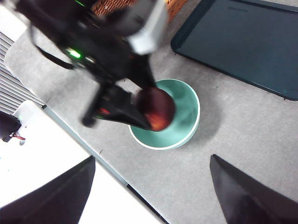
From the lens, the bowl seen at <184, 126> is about 34.9 centimeters away.
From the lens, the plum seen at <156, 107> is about 26.7 centimeters away.
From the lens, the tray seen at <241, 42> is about 38.1 centimeters away.
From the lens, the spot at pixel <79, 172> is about 9.9 centimeters away.
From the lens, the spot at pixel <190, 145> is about 34.7 centimeters away.
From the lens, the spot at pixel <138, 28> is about 17.2 centimeters away.
